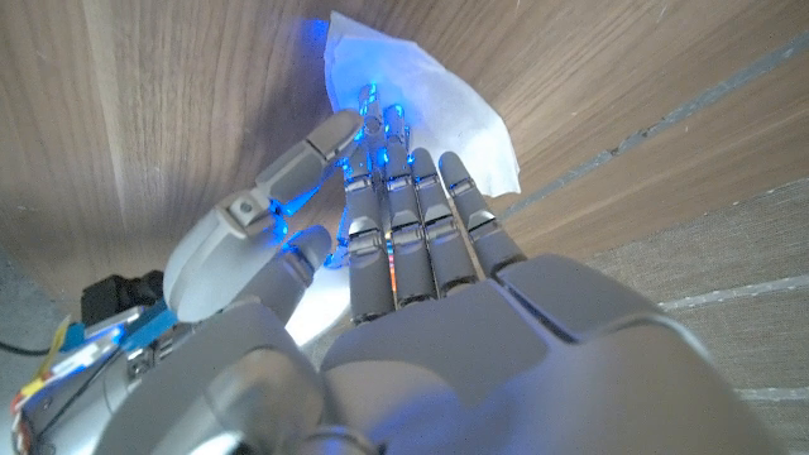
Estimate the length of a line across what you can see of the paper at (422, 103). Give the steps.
True size ≈ 15.5 cm
Opposite edges: (324, 48), (515, 156)
Apparent size = √((515 − 324)² + (156 − 48)²) = 219 px
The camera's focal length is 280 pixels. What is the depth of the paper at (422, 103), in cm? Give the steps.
Distance from the camera = focal length × true size / apparent size = 280 × 15.5 / 219 = 19.8 cm
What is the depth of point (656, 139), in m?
0.249
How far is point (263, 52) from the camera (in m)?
0.162
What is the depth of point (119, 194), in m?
0.252
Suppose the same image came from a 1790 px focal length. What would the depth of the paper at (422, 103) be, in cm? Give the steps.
Distance from the camera = focal length × true size / apparent size = 1790 × 15.5 / 219 = 126.7 cm
